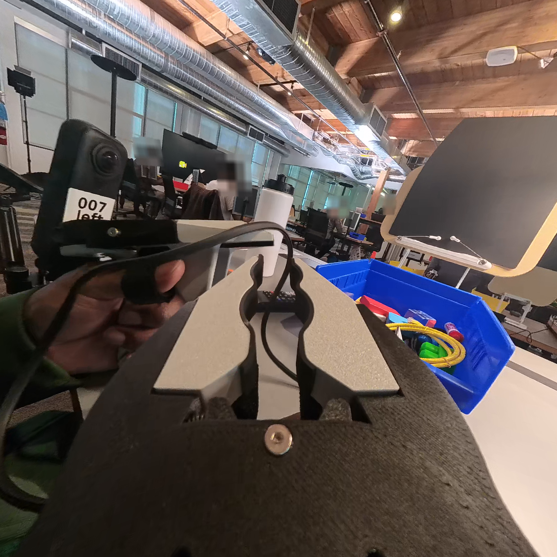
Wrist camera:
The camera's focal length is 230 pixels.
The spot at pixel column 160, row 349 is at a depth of 7.5 centimeters.
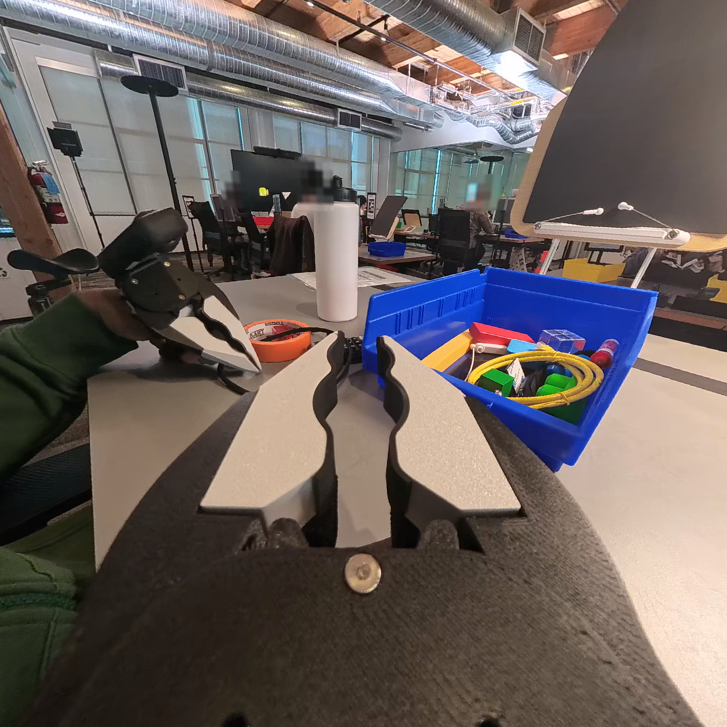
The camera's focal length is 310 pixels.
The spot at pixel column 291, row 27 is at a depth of 394.4 centimeters.
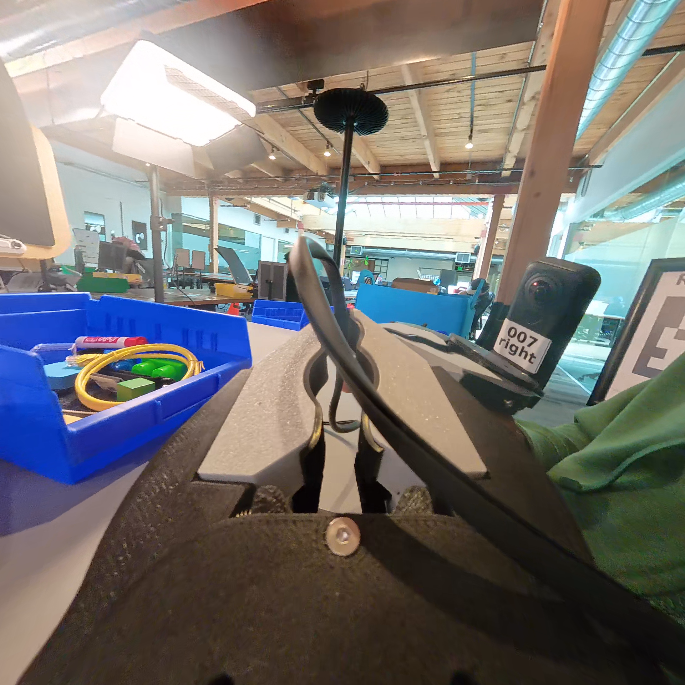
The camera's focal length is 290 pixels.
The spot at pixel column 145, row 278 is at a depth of 348.9 centimeters.
